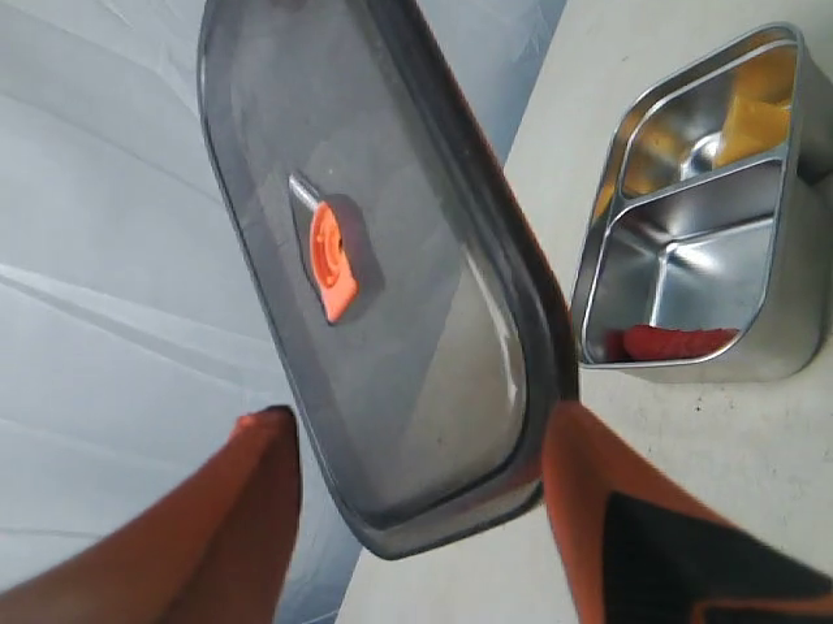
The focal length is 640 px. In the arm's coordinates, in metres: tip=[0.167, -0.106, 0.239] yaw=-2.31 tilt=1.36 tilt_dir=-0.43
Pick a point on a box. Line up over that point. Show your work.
Box: pixel (676, 280)
Where the gripper would land: right of the image
Gap right in the image ≈ -0.055 m
Gap up in the image ≈ 0.272 m
Image right, in the arm's axes = (cos(yaw), sin(yaw)) = (cos(-2.31), sin(-2.31)) = (-0.674, -0.739)
Image up, in the arm's axes = (-sin(yaw), cos(yaw)) = (0.739, -0.674)
Move = gap right * image right + gap up * image up = -0.055 * (-0.674, -0.739) + 0.272 * (0.739, -0.674) = (0.238, -0.143) m
Target = tip + move = (0.167, -0.106) + (0.238, -0.143) = (0.405, -0.249) m
Length of the move = sqrt(0.238^2 + (-0.143)^2) = 0.278 m
Lined up before the move (within 0.02 m)? 0.278 >= 0.02, so no
